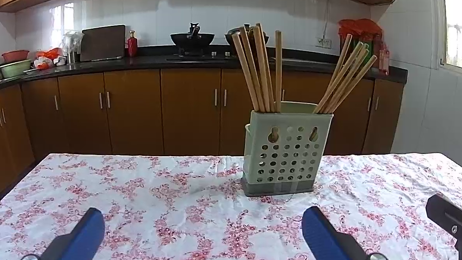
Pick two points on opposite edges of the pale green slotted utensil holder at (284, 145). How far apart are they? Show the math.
True size ≈ 15.0 cm
Edge pixels: (284, 194), (290, 101)
Size in the image = √((290 − 284)² + (194 − 101)²) = 93 px
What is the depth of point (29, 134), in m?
1.52
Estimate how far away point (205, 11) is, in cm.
172.6
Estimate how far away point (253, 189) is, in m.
0.37
